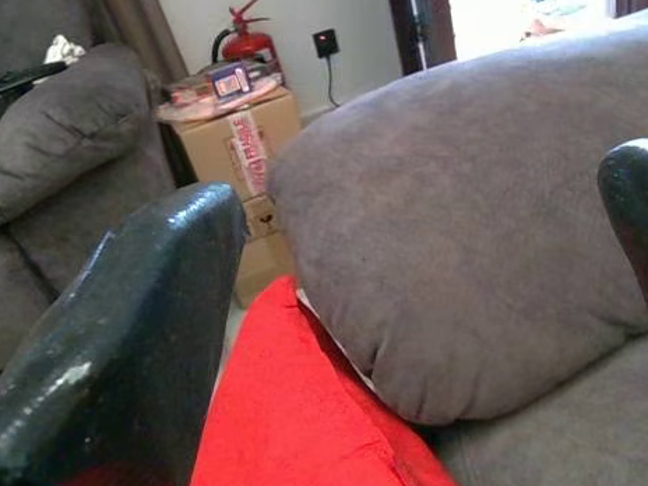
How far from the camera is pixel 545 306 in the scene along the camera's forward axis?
312 mm

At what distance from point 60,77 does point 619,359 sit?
35.10 inches

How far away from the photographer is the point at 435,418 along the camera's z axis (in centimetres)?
32.2

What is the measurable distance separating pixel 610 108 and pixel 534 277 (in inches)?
5.59

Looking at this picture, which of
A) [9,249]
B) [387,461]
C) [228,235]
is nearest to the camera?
[228,235]

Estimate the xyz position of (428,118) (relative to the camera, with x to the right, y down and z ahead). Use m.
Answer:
(0.072, -0.086, 0.377)

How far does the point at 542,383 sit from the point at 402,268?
0.339 ft

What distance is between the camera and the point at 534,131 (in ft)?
1.161

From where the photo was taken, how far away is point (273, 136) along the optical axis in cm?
108.9

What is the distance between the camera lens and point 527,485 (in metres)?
0.290

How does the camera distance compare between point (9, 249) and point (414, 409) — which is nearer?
point (414, 409)

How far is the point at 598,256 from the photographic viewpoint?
0.318m

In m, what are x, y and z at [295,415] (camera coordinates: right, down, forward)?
(-0.016, 0.098, 0.327)

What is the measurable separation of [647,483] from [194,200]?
27.8 cm

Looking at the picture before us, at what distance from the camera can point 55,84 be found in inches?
33.78

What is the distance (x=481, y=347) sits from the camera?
309 millimetres

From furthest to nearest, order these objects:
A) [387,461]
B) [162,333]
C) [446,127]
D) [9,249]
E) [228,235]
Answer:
[9,249] > [446,127] > [387,461] > [228,235] > [162,333]

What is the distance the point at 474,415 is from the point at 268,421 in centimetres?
11.8

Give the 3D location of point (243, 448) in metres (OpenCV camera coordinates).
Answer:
(-0.046, 0.120, 0.338)

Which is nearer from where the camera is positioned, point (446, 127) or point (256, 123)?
point (446, 127)

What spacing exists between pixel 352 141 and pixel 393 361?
152 millimetres

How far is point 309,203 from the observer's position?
0.377 m

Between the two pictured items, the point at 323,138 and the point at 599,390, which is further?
the point at 323,138
